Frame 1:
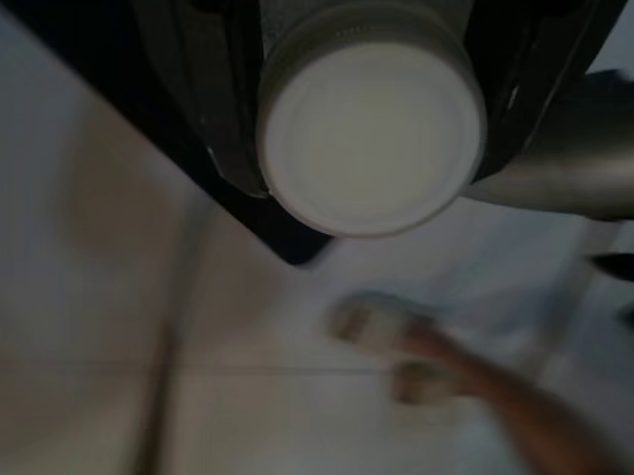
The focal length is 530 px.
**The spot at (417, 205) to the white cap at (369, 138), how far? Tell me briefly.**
Straight line: 1.7 cm.

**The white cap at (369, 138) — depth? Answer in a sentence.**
The white cap at (369, 138) sits about 7.7 cm away.

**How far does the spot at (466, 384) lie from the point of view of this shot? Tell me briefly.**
Around 94.5 cm.

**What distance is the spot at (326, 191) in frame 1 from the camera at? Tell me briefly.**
Depth: 8.3 cm.

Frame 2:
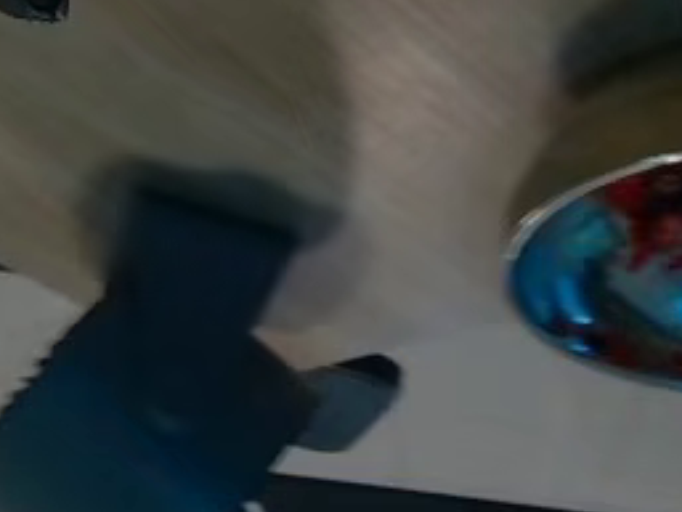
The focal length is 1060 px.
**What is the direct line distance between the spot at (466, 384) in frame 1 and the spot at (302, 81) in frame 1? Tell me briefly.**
About 95.9 cm.

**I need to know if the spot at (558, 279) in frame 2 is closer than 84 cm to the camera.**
Yes

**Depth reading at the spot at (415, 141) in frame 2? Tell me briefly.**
41.4 cm from the camera.

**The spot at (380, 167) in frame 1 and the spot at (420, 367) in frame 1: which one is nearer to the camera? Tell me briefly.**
Looks like the spot at (380, 167) in frame 1.

